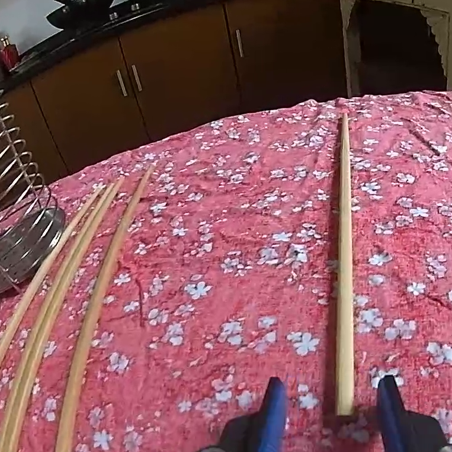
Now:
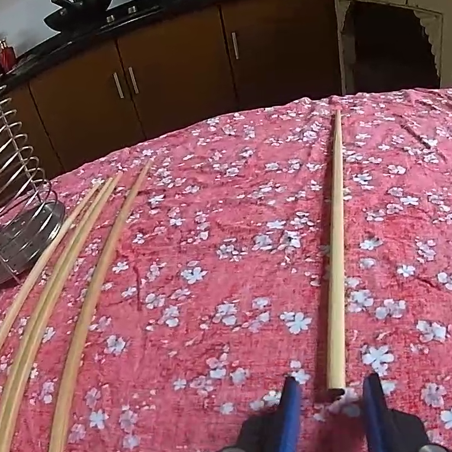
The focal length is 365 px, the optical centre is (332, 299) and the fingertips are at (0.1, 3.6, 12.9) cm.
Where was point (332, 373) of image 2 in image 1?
[340, 398]
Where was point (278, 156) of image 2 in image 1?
[283, 163]
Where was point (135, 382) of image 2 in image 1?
[140, 402]
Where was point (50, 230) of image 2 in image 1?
[50, 237]
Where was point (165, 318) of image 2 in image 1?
[169, 336]
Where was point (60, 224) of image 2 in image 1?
[60, 231]
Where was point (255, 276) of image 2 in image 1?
[260, 292]
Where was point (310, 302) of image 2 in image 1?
[318, 321]
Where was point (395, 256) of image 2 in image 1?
[405, 273]
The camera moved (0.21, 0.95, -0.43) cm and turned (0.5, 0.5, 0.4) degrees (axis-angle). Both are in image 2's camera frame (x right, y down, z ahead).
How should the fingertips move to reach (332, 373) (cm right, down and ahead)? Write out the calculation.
Same point in image 1: (340, 398)
Lens distortion: small
Without the rotation = (340, 398) rotated by (-0.5, -0.5, -0.4) degrees = (338, 401)
Parallax in y = 401 - 373 = 28 px
Pixels from centre = 401 - 299 = 102 px
Depth = (focal length * move down - pixels from centre * move ahead) / parallax = (365 * 0.95 - 102 * (-0.43)) / 28 = (346.75 - (-43.86)) / 28 = 390.61 / 28 = 14.0 cm
Right of the camera = (x - centre x) * depth / focal length = (332 - 332) * 14.0 / 365 = 0.0 cm
Down from the camera = (y - centre y) * depth / focal length = (373 - 299) * 14.0 / 365 = 2.8 cm
Offset = (right, down, depth) - fingertips = (0.0, 2.8, 14.0) - (0.1, 3.6, 12.9) = (-0.1, -0.8, 1.1) cm
Between the fingers? maybe
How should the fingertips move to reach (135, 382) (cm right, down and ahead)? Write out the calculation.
Same point in image 1: (140, 402)
Lens distortion: too large to triangulate
Depth ≈ 13.6 cm
Right of the camera ≈ -8.3 cm
Down from the camera ≈ 3.5 cm
Offset = (right, down, depth) - fingertips = (-8.3, 3.5, 13.6) - (0.1, 3.6, 12.9) = (-8.4, -0.1, 0.7) cm
Between the fingers? no
